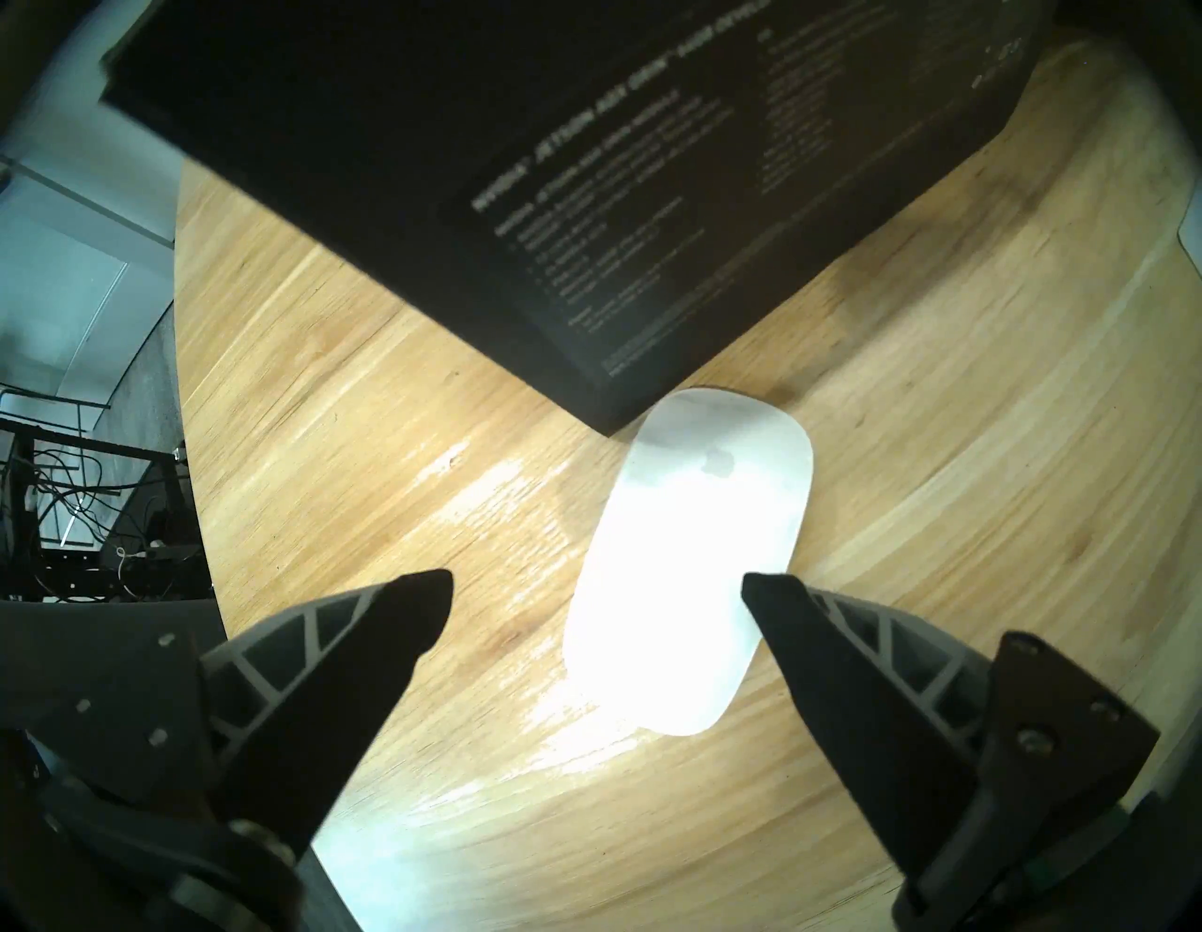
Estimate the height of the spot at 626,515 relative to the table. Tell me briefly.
Measured up from the table, the spot at 626,515 is at 1.7 cm.
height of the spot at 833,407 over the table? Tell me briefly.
The spot at 833,407 is 0.0 cm above the table.
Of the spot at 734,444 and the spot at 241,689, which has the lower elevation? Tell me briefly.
The one that's lower is the spot at 734,444.
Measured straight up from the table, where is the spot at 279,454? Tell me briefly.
Relative to the table, the height of the spot at 279,454 is 0.0 cm.
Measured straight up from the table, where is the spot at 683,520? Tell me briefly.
Relative to the table, the height of the spot at 683,520 is 1.7 cm.
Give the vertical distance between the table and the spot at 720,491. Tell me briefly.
Measured up from the table, the spot at 720,491 is at 1.7 cm.
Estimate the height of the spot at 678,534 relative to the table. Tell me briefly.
Measured up from the table, the spot at 678,534 is at 1.7 cm.
